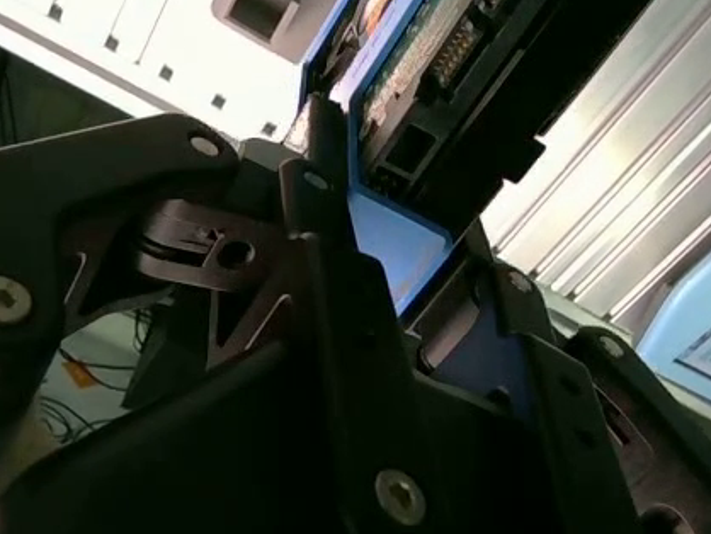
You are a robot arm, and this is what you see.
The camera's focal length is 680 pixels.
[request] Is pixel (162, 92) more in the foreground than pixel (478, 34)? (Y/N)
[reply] N
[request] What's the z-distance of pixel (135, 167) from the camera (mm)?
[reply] 97 millimetres
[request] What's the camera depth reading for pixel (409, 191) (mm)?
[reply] 141 millimetres
